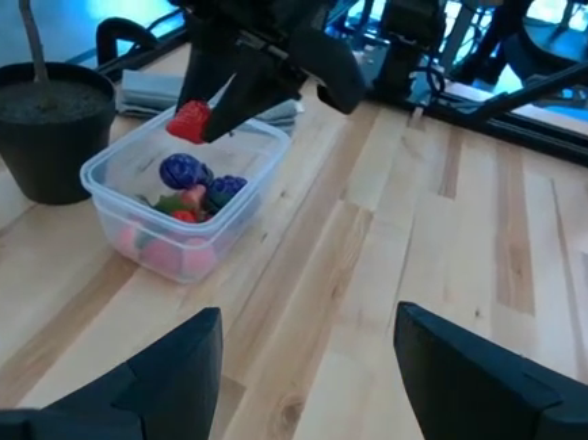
**How far is the red strawberry beyond where the jaws currently end, along the gripper axis (centimetres)? Just the number.**
24.6

**Should the arm shift up or down, in the image from its camera, to be aimed at the red strawberry?**
up

**In the left-right direction, how far is the red strawberry from the fingers (centimetres)? Just the number. Count right as positive.**
-6.9

